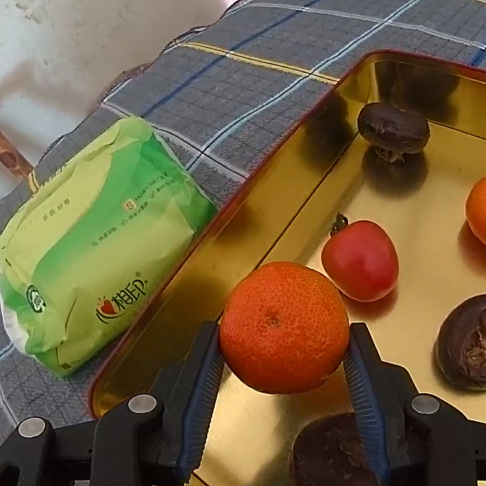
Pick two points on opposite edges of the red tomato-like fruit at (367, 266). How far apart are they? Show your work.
Actual size ≈ 3.6 cm
Edge pixels: (335, 227), (389, 293)
Apparent size = √((389 − 335)² + (293 − 227)²) = 85 px
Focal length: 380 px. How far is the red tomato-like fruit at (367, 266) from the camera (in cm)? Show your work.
Depth = focal length × actual size ÷ apparent size = 380 × 3.6 ÷ 85 = 16.1 cm
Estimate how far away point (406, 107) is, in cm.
21.5
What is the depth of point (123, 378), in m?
0.14
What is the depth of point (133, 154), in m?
0.18
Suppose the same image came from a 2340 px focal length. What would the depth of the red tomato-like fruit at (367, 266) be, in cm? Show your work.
Depth = focal length × actual size ÷ apparent size = 2340 × 3.6 ÷ 85 = 99.1 cm
